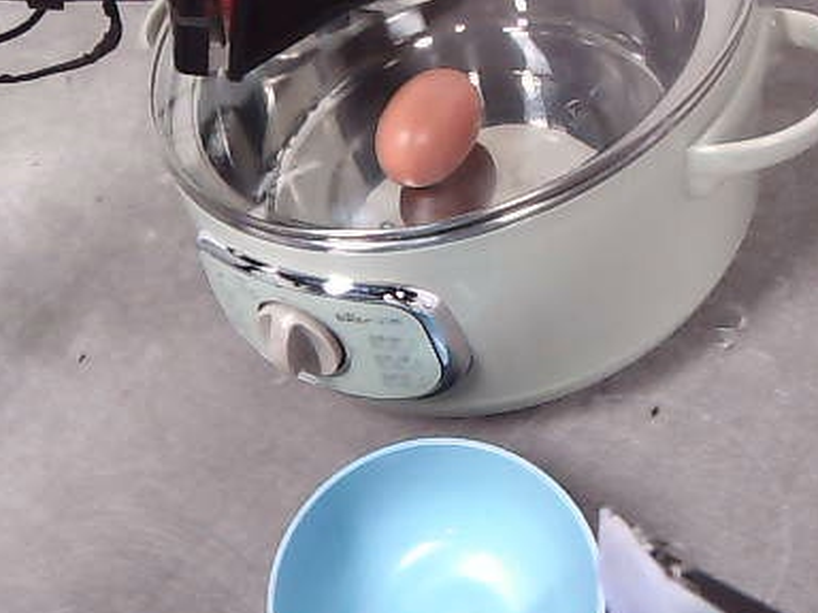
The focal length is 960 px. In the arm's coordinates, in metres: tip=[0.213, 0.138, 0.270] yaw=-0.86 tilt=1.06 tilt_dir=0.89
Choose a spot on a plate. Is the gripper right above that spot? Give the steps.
Plate: at (435, 597)
Where the gripper would land: below the image
Error right in the image ≈ -0.007 m
Error up in the image ≈ 0.102 m
Image right, in the arm's axes = (cos(yaw), sin(yaw)) = (cos(-0.86), sin(-0.86)) = (0.652, -0.758)
Image up, in the arm's axes = (-sin(yaw), cos(yaw)) = (0.758, 0.652)
Move = error right * image right + error up * image up = -0.007 * (0.652, -0.758) + 0.102 * (0.758, 0.652) = (0.073, 0.072) m
Target = tip + move = (0.213, 0.138) + (0.073, 0.072) = (0.286, 0.210) m
Length of the move = sqrt(0.073^2 + 0.072^2) = 0.103 m
Lined up (within 0.02 m)? 0.103 >= 0.02, so no
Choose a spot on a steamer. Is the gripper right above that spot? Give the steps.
Steamer: at (584, 309)
Where the gripper would land: below the image
Error right in the image ≈ 0.066 m
Error up in the image ≈ 0.174 m
Image right, in the arm's axes = (cos(yaw), sin(yaw)) = (cos(-0.86), sin(-0.86)) = (0.652, -0.758)
Image up, in the arm's axes = (-sin(yaw), cos(yaw)) = (0.758, 0.652)
Move = error right * image right + error up * image up = 0.066 * (0.652, -0.758) + 0.174 * (0.758, 0.652) = (0.175, 0.063) m
Target = tip + move = (0.213, 0.138) + (0.175, 0.063) = (0.388, 0.201) m
Length of the move = sqrt(0.175^2 + 0.063^2) = 0.186 m
Lined up (within 0.02 m)? 0.186 >= 0.02, so no
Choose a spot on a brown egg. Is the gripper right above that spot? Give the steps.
Brown egg: at (429, 126)
Where the gripper would land: below the image
Error right in the image ≈ 0.020 m
Error up in the image ≈ 0.281 m
Image right, in the arm's axes = (cos(yaw), sin(yaw)) = (cos(-0.86), sin(-0.86)) = (0.652, -0.758)
Image up, in the arm's axes = (-sin(yaw), cos(yaw)) = (0.758, 0.652)
Move = error right * image right + error up * image up = 0.020 * (0.652, -0.758) + 0.281 * (0.758, 0.652) = (0.226, 0.168) m
Target = tip + move = (0.213, 0.138) + (0.226, 0.168) = (0.439, 0.306) m
Length of the move = sqrt(0.226^2 + 0.168^2) = 0.282 m
Lined up (within 0.02 m)? 0.282 >= 0.02, so no
